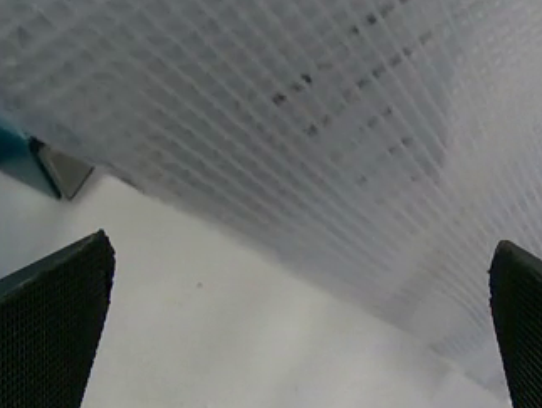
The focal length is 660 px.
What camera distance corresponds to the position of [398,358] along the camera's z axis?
1.353 feet

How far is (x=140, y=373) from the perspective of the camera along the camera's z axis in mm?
403

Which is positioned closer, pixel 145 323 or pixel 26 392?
pixel 26 392

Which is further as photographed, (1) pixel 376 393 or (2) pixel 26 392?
(1) pixel 376 393

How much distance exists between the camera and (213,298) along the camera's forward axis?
42.3 cm

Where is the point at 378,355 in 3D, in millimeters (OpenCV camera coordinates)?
(68, 94, 412)

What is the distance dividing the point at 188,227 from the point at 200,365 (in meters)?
0.089

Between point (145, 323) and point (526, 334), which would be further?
point (145, 323)

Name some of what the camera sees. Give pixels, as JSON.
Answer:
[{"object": "pouch", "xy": [427, 19]}]

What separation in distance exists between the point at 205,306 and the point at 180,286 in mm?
21

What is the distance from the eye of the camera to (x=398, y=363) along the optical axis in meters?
0.411

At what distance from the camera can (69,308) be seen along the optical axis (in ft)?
0.430

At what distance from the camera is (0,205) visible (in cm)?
44.0

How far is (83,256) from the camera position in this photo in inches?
5.41

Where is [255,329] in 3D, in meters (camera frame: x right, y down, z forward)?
(-0.009, 0.078, 0.416)

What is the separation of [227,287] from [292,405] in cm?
8.3

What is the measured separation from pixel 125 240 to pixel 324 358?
0.148m

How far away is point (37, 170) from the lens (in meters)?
0.406
